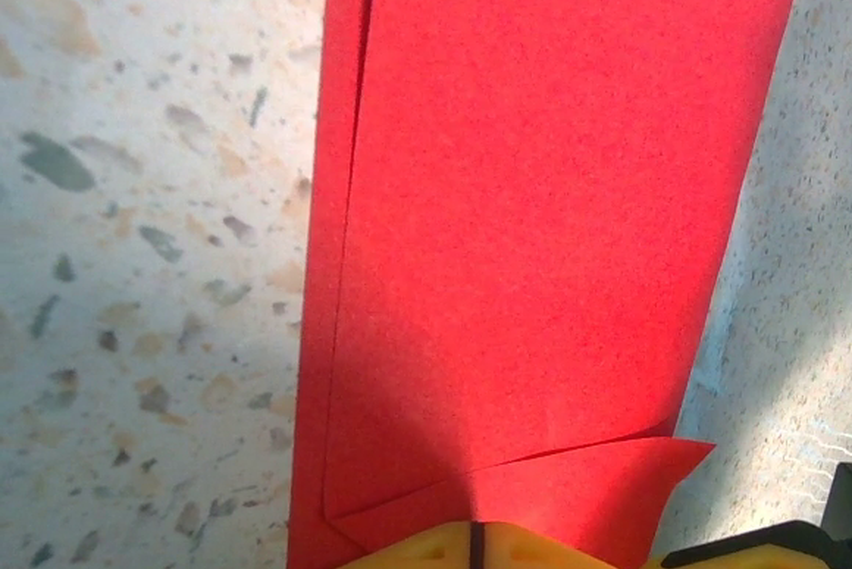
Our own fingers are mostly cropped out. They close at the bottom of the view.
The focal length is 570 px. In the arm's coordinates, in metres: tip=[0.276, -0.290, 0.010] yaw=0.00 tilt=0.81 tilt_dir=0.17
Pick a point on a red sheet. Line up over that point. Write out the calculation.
Red sheet: at (533, 155)
Where the gripper would land: (467, 545)
Offset right in the picture ≈ 0.011 m
Offset up in the picture ≈ 0.061 m
Picture right, in the arm's axes = (cos(yaw), sin(yaw)) = (cos(0.00), sin(0.00)) = (1.000, 0.000)
Picture up, in the arm's axes = (-sin(yaw), cos(yaw)) = (0.000, 1.000)
Move = offset right × picture right + offset up × picture up = 0.011 × (1.000, 0.000) + 0.061 × (0.000, 1.000) = (0.011, 0.061) m
Target = tip + move = (0.276, -0.290) + (0.011, 0.061) = (0.287, -0.229) m
Length of the move = √(0.011² + 0.061²) = 0.062 m
Lined up before the move (within 0.02 m)? 0.062 ≥ 0.02, so no
